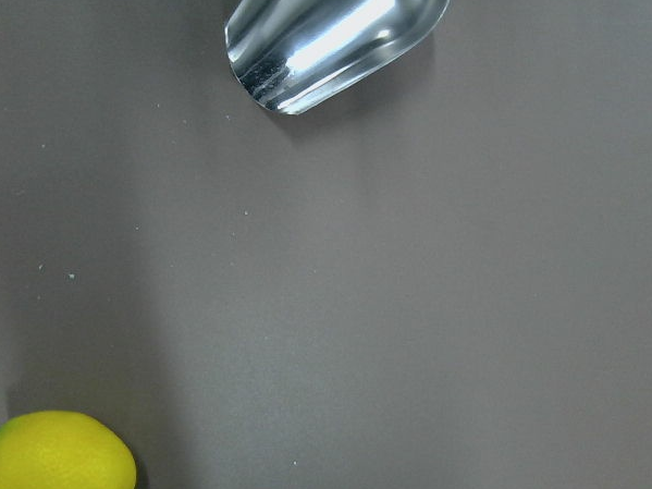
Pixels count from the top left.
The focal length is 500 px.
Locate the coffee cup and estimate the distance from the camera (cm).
Not in view

How far is the metal scoop at [330, 39] from me, looking through this camera, in cm? Digits only.
30.6

Guess how far pixel [420, 153] is from the lens. In cm, please. Digits only.
34.3

